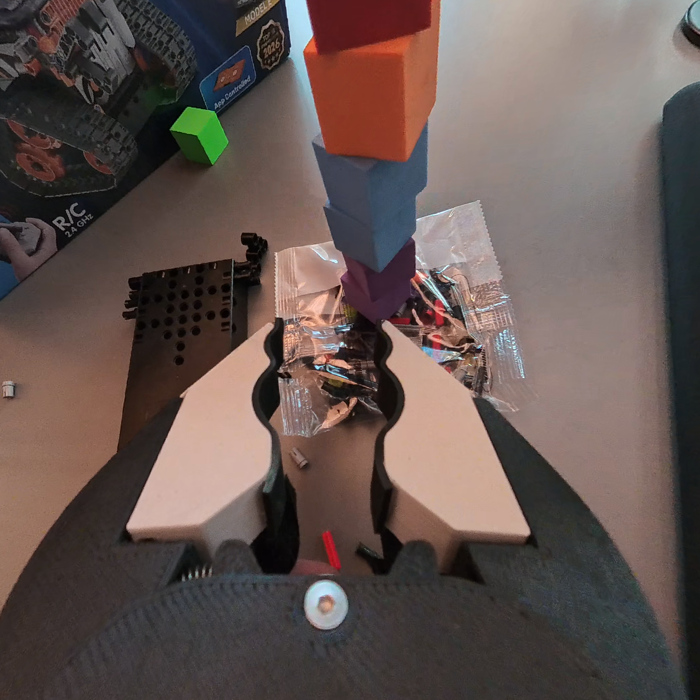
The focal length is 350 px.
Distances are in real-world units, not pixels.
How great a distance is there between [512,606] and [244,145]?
1.024 ft

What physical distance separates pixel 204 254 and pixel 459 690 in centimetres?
24.6

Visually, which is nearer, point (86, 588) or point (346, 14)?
point (86, 588)

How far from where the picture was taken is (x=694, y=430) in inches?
6.28

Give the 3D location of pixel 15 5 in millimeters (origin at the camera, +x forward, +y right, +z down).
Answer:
(163, -161, -165)

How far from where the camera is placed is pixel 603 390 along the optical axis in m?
0.178

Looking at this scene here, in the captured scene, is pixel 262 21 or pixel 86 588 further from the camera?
pixel 262 21

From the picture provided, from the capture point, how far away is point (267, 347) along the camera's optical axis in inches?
4.46

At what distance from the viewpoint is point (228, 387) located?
9.4 centimetres

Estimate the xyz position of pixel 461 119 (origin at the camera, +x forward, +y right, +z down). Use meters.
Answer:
(0.258, 0.076, -0.162)

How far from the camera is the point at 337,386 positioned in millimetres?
181

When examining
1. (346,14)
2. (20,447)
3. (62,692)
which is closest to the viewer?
(62,692)

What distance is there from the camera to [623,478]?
0.162 meters

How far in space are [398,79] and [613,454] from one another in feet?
0.576

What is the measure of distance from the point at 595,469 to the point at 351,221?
0.502 feet

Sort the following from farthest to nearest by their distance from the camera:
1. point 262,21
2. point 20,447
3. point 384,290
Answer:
point 262,21 > point 20,447 > point 384,290

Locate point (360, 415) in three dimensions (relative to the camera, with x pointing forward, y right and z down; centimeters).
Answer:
(18.2, 0.4, 3.4)

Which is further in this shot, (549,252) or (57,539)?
(549,252)

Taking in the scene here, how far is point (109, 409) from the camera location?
195mm

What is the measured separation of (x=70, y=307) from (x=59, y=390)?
5.9cm

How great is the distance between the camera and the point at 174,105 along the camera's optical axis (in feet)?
0.821

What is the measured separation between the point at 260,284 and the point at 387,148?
145mm

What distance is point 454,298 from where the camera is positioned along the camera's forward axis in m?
0.198
